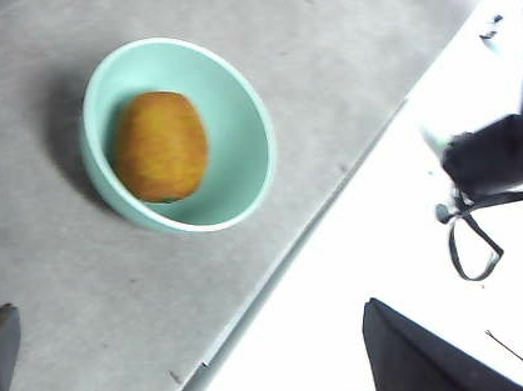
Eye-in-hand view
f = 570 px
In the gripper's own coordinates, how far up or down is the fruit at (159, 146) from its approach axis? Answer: 2.5 centimetres down
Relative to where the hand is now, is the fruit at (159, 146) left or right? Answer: left
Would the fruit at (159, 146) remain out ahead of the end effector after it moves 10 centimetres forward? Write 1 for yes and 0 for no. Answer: 1
